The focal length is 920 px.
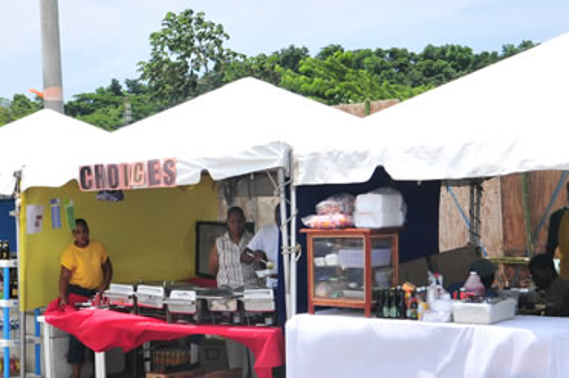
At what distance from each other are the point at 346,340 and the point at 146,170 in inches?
99.7

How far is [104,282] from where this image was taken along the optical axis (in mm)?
9932

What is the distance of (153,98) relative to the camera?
152ft

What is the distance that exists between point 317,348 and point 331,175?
140 centimetres

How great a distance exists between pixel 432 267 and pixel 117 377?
393cm

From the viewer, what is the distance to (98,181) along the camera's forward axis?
879 centimetres

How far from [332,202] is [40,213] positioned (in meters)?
3.81

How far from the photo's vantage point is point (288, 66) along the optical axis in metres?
59.0

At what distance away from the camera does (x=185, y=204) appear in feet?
39.2

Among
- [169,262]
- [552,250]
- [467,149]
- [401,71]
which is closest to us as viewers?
[467,149]

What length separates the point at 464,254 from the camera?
9582 mm

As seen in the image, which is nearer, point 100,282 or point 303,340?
point 303,340

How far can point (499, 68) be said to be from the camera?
777cm

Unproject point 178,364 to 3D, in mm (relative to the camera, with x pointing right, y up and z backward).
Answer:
(-1062, -1758, -9055)

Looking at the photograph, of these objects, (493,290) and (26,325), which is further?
(26,325)

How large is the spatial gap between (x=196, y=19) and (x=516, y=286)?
116 feet

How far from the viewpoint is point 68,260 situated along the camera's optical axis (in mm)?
9769

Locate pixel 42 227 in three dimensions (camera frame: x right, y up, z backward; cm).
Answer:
(-268, -42, -995)

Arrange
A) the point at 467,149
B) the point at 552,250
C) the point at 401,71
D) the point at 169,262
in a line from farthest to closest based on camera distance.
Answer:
1. the point at 401,71
2. the point at 169,262
3. the point at 552,250
4. the point at 467,149

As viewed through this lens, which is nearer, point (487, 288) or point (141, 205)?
point (487, 288)

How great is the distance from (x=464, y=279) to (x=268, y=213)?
16.2ft

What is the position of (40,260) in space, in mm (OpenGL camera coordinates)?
(-2680, -789, -9881)

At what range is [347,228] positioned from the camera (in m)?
7.57
